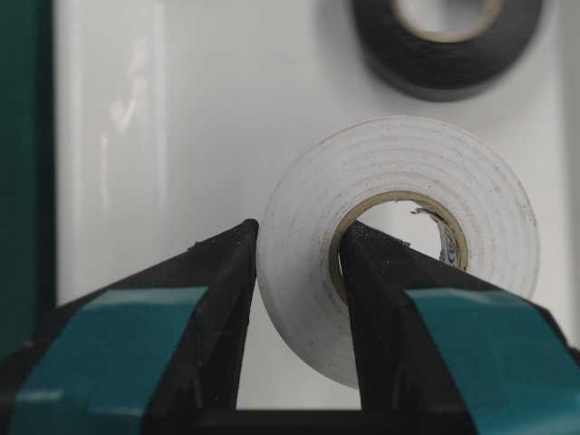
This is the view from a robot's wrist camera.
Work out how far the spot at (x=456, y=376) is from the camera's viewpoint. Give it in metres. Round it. 0.07
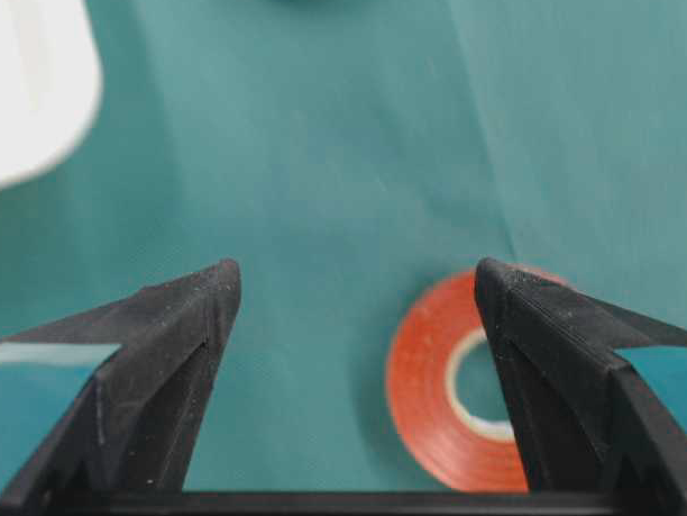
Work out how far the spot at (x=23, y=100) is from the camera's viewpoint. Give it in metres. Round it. 0.27
